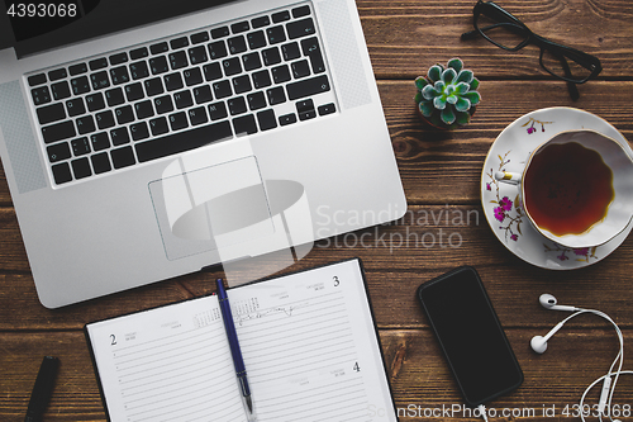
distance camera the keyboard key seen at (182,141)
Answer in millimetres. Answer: 453
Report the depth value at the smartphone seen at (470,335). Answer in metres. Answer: 0.483
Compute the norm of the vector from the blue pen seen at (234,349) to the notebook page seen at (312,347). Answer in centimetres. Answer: 7.2
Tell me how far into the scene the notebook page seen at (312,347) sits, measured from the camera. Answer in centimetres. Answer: 46.8
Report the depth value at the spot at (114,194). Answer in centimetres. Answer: 45.4
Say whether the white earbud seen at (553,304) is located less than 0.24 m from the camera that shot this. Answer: no
